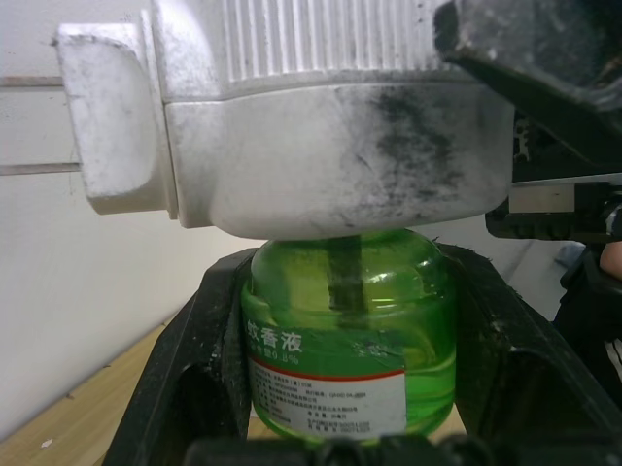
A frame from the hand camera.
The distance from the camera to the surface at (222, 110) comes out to 2 in.
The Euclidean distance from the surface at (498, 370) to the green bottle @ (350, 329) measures 1 in.
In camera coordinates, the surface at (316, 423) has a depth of 3 in.
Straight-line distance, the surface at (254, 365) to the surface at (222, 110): 2 in.
